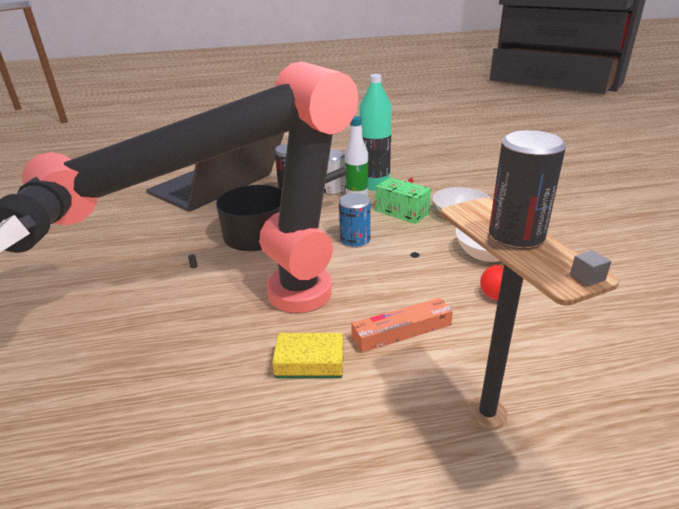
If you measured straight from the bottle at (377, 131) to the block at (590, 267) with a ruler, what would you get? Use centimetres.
~92.0 centimetres
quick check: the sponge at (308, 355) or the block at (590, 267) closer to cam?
the block
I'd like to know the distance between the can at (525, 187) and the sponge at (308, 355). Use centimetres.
~45.5 centimetres
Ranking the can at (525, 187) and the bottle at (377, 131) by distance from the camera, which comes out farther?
the bottle
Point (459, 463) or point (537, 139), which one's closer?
point (537, 139)
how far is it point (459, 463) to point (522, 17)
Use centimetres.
~215.1 centimetres
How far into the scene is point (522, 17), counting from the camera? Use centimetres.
~224.6 centimetres
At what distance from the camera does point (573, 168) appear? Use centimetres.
~153.6 centimetres
